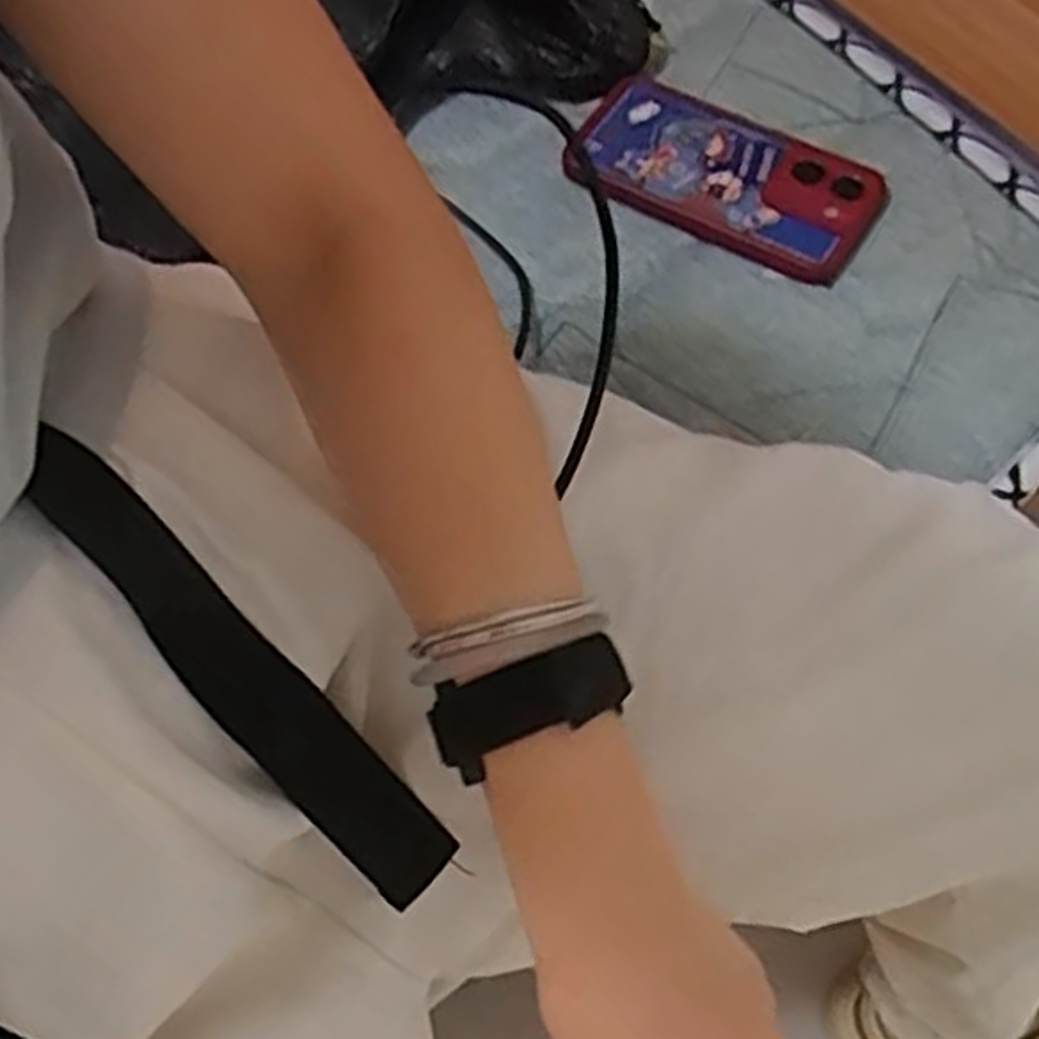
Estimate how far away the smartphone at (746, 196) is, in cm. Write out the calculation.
Edges: (582, 121), (866, 237)
Physical span across the view ≈ 16.6 cm
Apparent span = √((866 - 582)² + (237 - 121)²) = 307 px
Focal length ≈ 1120 px
Depth = focal length · physical span / apparent span = 1120 · 16.6 / 307 = 60.6 cm
